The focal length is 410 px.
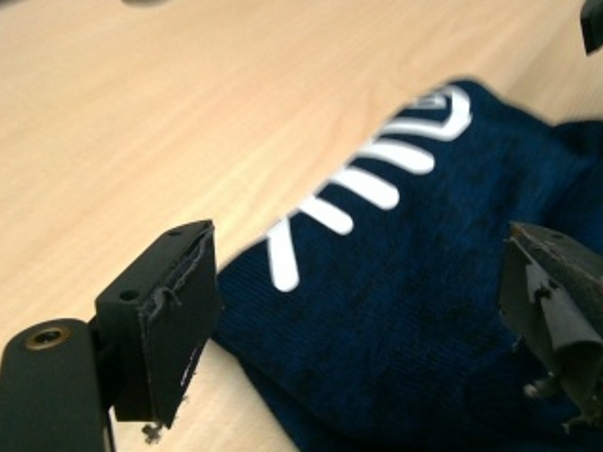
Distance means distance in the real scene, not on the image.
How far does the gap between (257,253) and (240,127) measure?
0.332 feet

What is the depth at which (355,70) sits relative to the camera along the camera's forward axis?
0.275 metres

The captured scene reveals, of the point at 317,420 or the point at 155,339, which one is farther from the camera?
the point at 317,420

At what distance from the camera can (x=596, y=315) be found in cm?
6.5

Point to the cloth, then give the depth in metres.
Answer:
[413, 311], 0.159 metres

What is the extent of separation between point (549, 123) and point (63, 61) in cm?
32.0

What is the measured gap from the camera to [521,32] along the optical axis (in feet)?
0.988

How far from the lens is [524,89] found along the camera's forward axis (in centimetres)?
26.0

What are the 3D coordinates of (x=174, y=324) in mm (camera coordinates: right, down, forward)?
(-23, 18, 77)

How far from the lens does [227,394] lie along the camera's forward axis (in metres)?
0.158

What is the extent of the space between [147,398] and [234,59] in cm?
26.1

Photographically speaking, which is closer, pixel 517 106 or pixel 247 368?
pixel 247 368

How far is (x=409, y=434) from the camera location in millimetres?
141

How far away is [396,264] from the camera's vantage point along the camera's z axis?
0.561ft

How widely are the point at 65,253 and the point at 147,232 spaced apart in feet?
0.125

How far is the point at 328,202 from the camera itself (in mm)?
189

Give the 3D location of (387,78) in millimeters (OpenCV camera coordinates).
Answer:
(57, -99, 270)

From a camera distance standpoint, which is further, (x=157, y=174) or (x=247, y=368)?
(x=157, y=174)
